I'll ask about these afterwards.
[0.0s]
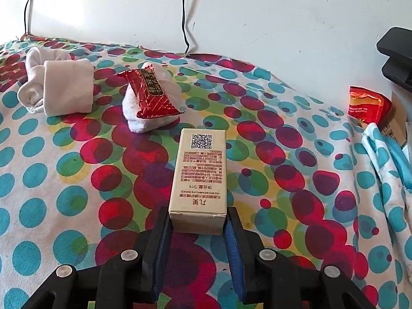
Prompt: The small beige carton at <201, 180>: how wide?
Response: 29 mm

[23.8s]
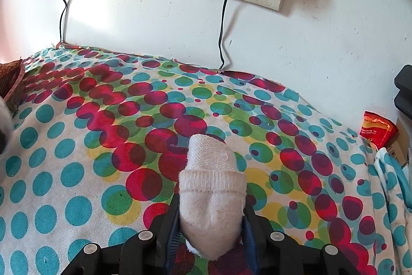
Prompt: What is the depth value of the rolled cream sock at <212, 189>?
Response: 99 mm

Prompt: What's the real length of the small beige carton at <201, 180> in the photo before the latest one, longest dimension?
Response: 64 mm

